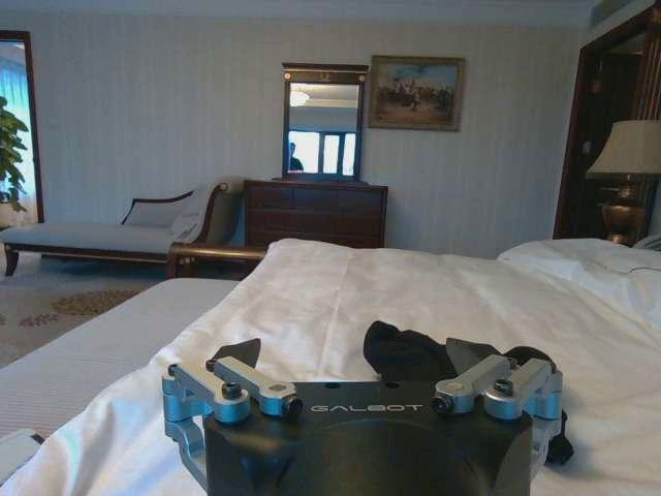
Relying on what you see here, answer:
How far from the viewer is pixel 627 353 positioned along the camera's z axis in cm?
76.8

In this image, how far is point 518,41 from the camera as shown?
3.451 meters

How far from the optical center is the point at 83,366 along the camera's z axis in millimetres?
968

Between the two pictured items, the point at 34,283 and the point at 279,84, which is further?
the point at 279,84

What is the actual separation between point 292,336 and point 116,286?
287.7 centimetres

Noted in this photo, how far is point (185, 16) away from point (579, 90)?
11.292 feet

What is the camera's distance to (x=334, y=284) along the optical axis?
1095mm

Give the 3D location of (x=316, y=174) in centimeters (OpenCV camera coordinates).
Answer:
(-14.3, -71.7, 370.4)

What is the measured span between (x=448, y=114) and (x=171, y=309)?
303.7 centimetres

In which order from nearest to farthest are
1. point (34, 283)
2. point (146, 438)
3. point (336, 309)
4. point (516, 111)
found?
point (146, 438), point (336, 309), point (34, 283), point (516, 111)

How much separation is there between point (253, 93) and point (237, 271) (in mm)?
1606

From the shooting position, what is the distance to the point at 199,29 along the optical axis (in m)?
3.573

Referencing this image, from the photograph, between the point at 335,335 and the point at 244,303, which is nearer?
the point at 335,335

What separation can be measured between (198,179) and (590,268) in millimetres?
3346

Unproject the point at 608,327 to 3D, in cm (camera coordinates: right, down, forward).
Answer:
(62.1, 16.6, 90.7)

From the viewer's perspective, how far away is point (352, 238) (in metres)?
3.322

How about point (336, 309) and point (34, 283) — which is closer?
point (336, 309)

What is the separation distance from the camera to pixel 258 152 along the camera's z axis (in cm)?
372.8

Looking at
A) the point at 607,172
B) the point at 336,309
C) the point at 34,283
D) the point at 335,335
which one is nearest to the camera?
the point at 335,335

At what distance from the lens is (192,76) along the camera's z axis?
3.647 meters

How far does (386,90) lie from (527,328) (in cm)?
313.1

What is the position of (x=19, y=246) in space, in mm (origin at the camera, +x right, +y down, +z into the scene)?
(-2509, -52, 3233)

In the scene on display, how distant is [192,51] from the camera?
3610mm
